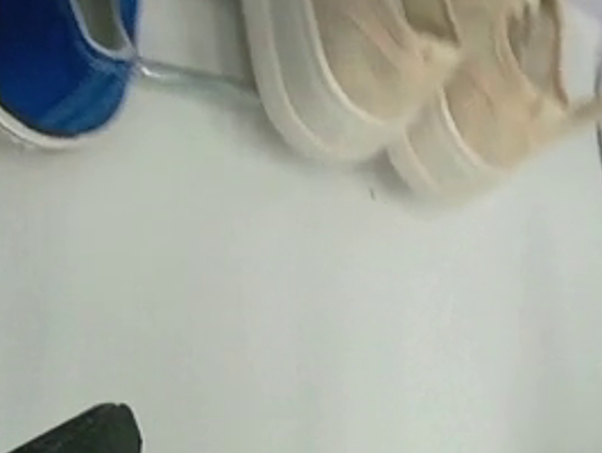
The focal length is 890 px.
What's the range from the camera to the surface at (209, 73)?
45.6 centimetres
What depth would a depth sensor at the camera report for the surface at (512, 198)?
59.6 centimetres
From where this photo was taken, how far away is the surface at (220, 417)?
41.5 centimetres
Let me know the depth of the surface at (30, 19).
31.6 centimetres
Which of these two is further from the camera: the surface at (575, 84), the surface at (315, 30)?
The surface at (575, 84)
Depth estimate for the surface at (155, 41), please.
44.6 centimetres
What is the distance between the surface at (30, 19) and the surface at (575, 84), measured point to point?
47.9 centimetres
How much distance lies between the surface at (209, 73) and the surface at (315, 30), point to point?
6.9 centimetres
